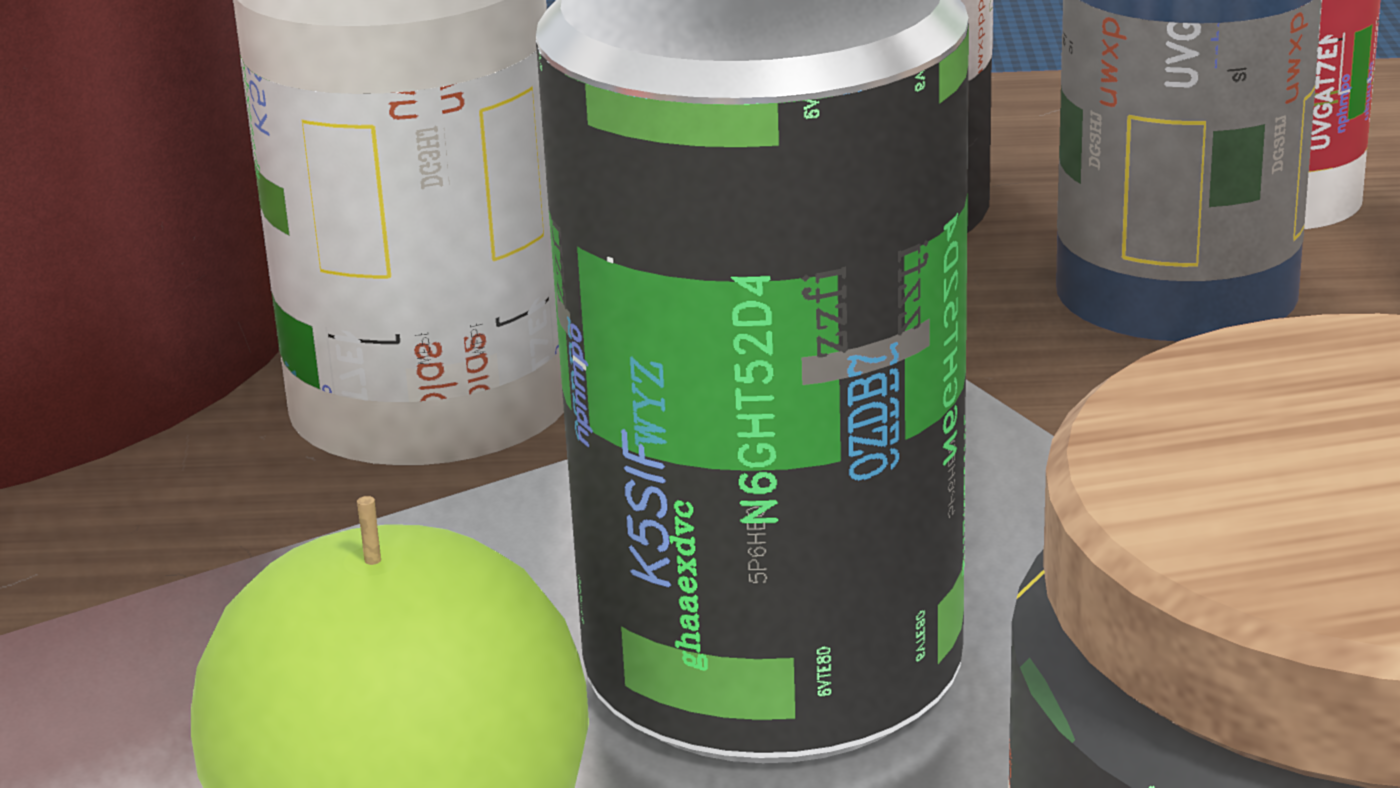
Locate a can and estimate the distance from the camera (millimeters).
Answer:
(762, 360), 372 millimeters

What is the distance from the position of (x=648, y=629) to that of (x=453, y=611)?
5.1 centimetres

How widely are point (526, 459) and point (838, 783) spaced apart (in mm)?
141

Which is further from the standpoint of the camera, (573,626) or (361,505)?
(573,626)

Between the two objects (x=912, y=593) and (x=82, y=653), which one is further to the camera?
(x=82, y=653)

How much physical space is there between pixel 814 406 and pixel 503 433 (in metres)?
0.161

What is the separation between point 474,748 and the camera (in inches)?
13.91

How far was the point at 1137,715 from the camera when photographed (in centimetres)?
23.3

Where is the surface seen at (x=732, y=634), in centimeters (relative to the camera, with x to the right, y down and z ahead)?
(0.5, 3.8, 39.5)

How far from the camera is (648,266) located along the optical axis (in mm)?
370

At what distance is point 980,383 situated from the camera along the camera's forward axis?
0.545m

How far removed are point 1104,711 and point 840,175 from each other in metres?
0.140

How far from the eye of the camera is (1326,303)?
573 millimetres

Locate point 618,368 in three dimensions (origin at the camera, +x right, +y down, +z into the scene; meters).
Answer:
(-0.012, -0.004, 0.382)

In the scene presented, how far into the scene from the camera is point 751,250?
363 mm

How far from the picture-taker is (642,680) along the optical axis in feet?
1.338

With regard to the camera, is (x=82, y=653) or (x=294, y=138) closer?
(x=82, y=653)

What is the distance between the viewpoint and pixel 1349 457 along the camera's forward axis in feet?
0.796
